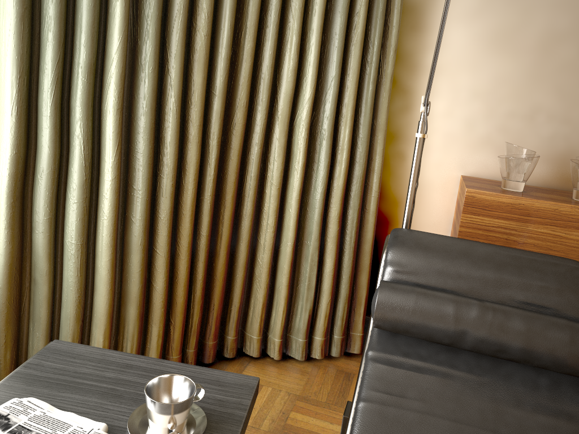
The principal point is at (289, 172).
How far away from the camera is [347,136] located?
2.13 meters

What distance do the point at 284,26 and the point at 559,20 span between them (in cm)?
122

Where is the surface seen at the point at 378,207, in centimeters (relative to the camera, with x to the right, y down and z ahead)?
(45, 18, 250)

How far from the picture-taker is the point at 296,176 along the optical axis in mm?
2082

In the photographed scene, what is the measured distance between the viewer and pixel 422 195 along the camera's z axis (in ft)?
7.97

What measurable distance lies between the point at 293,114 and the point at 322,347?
1.05 m

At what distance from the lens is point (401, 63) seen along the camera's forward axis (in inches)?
93.9

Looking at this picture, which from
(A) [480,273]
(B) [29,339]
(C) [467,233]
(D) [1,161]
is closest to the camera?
(A) [480,273]

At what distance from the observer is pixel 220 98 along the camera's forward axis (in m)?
1.85

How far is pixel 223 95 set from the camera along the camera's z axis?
1849 mm

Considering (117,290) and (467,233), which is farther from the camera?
(467,233)

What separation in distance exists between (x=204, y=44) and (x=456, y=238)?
107cm

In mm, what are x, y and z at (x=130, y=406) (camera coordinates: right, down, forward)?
(-323, 475, 1014)

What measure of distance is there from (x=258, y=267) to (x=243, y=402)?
1.08m

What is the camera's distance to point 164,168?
178 cm

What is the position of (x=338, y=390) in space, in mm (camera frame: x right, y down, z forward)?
(204, 902, 2058)

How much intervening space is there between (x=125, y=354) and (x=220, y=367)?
101 centimetres

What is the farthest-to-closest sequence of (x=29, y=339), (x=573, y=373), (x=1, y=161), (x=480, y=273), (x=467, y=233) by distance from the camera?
1. (x=467, y=233)
2. (x=29, y=339)
3. (x=1, y=161)
4. (x=480, y=273)
5. (x=573, y=373)

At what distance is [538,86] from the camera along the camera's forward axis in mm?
2231

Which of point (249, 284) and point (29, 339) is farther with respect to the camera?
point (249, 284)

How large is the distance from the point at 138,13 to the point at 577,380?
1664mm

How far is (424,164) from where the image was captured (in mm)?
2409
